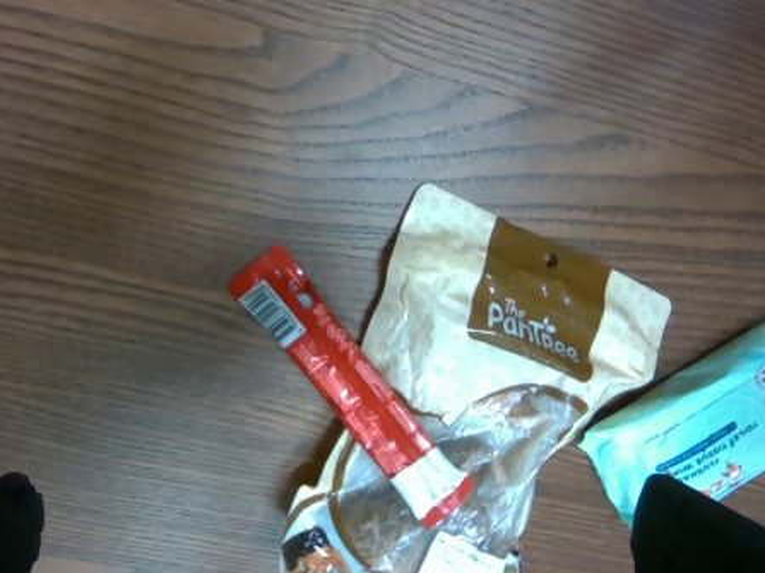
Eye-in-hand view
1. For a person standing opposite the camera and facing it, which side of the red stick packet located at <271, 288> is the teal pack on from their point of view, right or left?
left
2. Reading the image line by line, starting at the top like a page of text, which of the red stick packet located at <271, 288> or the teal pack comes earlier?
the red stick packet
3. Panning a tight window horizontally from the red stick packet located at <271, 288> toward the teal pack: is that a pan to the right or left?
right
4. Counting pixel rows from the top of the image, which of the red stick packet located at <271, 288> or the teal pack has the higher row index?
the teal pack
